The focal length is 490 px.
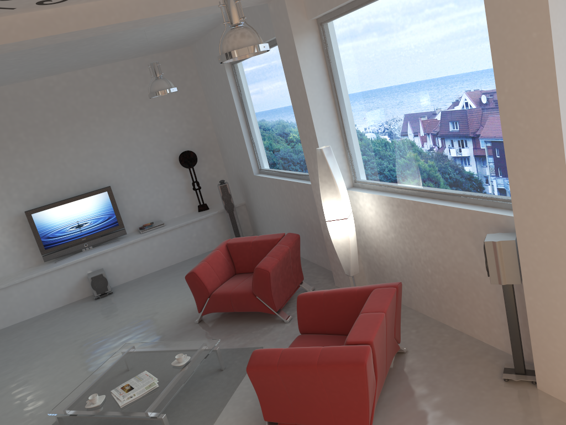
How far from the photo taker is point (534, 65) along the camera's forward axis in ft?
8.77

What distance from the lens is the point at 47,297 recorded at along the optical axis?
25.3ft

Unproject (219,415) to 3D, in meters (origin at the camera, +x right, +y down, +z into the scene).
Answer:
(-0.53, 1.69, 4.07)

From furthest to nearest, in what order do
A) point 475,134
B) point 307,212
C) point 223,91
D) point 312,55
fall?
1. point 223,91
2. point 307,212
3. point 312,55
4. point 475,134

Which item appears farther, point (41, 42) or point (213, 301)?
point (213, 301)

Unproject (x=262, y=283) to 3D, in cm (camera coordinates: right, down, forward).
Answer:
(-22, 76, 529)

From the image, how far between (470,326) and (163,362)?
9.13 ft

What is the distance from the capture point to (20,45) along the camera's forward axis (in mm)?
4131

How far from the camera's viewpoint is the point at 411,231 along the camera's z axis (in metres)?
4.55

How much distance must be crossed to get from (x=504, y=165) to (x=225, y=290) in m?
3.34

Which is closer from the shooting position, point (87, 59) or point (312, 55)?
point (312, 55)

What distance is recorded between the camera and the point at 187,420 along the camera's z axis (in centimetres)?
410

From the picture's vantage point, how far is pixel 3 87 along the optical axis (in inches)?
300

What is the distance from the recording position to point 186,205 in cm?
906

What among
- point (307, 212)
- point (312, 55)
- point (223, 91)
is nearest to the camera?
point (312, 55)

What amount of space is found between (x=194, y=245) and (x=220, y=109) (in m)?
2.41

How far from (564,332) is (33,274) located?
7.18 m

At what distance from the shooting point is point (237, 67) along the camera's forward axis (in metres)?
7.42

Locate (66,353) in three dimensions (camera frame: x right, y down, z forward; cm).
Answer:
(-267, 173, 605)

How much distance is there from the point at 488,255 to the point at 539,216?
50cm

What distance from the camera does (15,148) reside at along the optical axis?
7803 mm

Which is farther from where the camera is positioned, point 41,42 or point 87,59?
point 87,59

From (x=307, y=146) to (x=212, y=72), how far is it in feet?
11.2
